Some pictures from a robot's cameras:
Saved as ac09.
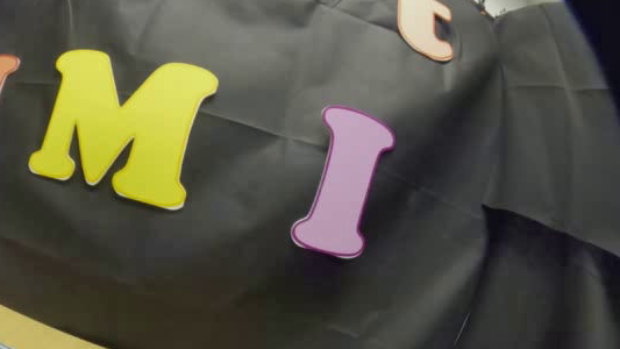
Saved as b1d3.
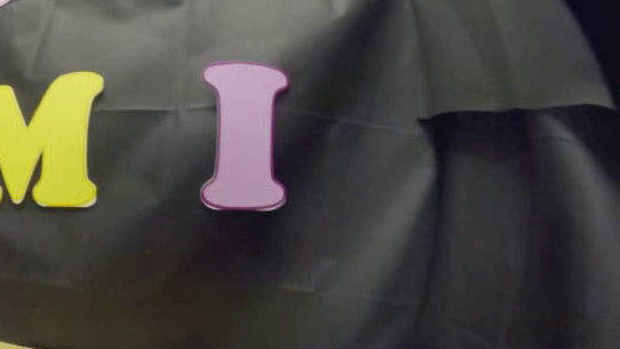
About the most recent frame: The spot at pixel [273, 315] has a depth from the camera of 71.6 centimetres.
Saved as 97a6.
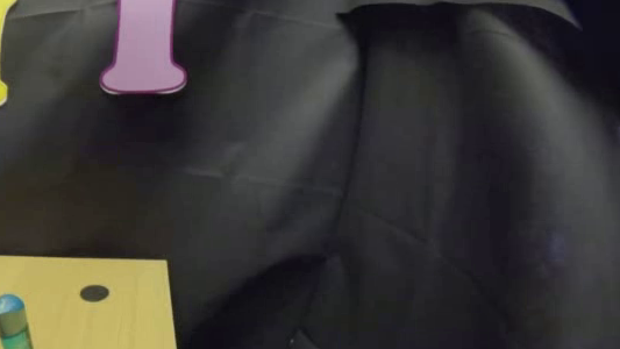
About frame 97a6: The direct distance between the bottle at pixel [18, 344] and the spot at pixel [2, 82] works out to 58.9 centimetres.
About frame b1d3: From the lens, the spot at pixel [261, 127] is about 73.0 centimetres away.
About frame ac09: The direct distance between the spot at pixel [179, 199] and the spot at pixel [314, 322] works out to 39.3 centimetres.
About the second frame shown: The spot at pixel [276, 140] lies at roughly 73.7 centimetres from the camera.
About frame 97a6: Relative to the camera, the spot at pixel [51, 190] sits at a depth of 63.9 centimetres.
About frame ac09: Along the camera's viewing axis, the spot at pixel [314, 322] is 73.4 centimetres out.
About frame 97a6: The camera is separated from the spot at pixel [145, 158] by 70.0 centimetres.
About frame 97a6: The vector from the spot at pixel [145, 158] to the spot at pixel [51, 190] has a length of 20.7 centimetres.
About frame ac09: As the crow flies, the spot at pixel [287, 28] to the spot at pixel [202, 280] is 61.2 centimetres.
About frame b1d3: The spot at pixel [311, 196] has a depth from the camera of 75.0 centimetres.
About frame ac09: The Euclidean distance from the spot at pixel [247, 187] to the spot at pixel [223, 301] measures 26.1 centimetres.
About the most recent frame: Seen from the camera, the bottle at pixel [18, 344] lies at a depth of 29.0 centimetres.
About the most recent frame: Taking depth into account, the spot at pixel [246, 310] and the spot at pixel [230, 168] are 38.5 centimetres apart.
